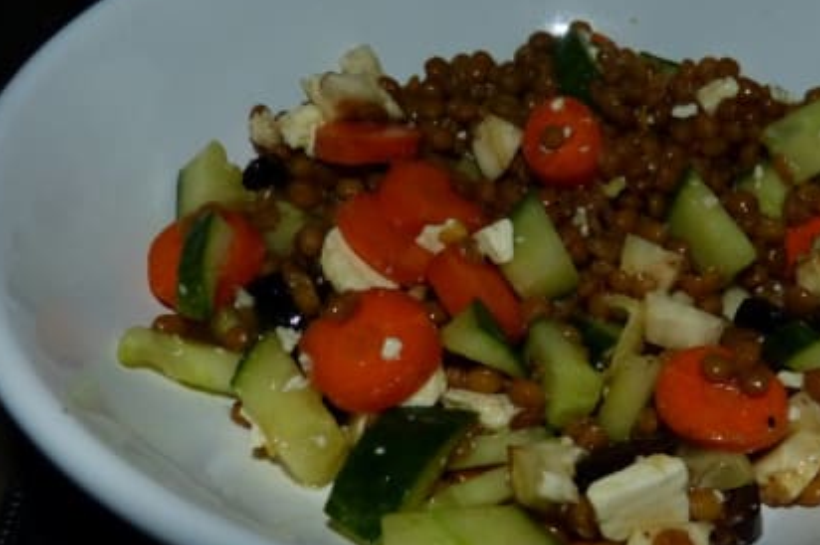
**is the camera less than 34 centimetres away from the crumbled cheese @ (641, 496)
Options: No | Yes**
Yes

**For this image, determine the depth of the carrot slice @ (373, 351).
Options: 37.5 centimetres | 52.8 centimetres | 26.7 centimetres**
26.7 centimetres

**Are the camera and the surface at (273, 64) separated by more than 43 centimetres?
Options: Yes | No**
No

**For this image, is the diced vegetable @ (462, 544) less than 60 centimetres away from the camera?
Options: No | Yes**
Yes

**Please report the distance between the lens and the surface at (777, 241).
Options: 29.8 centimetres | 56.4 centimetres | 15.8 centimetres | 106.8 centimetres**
29.8 centimetres

